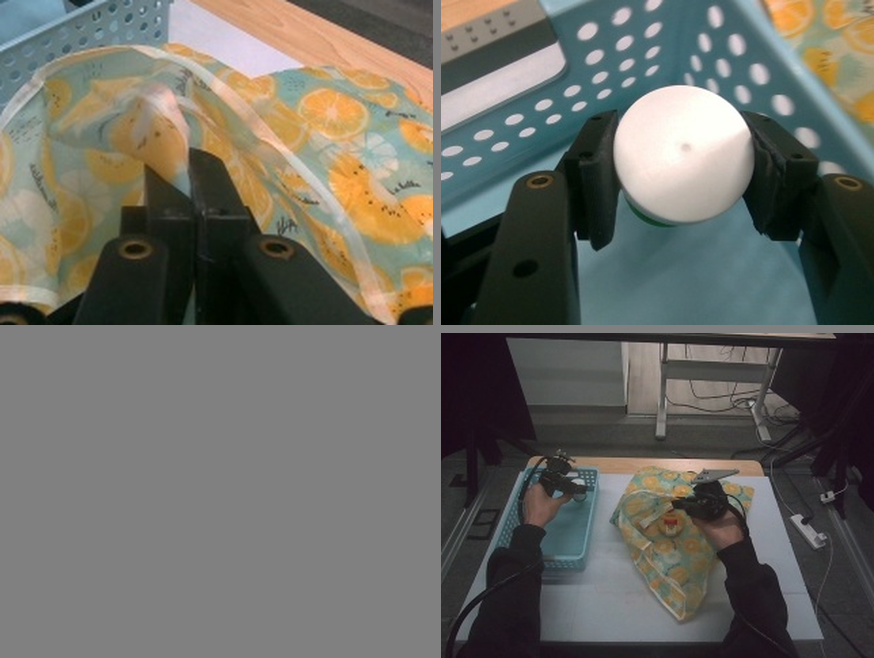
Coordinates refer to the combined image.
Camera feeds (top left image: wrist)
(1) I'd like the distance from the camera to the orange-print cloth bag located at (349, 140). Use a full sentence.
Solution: The camera is separated from the orange-print cloth bag located at (349, 140) by 12.4in.
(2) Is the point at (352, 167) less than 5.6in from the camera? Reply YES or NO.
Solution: NO
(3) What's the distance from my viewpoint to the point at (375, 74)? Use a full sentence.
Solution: From the lens, the point at (375, 74) is about 15.2in away.
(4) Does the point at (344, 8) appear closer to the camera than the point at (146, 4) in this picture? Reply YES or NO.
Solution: NO
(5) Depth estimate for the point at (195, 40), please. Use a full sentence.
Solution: Relative to the camera, the point at (195, 40) sits at a depth of 15.8in.
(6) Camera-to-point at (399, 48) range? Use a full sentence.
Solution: Seen from the camera, the point at (399, 48) lies at a depth of 58.0in.
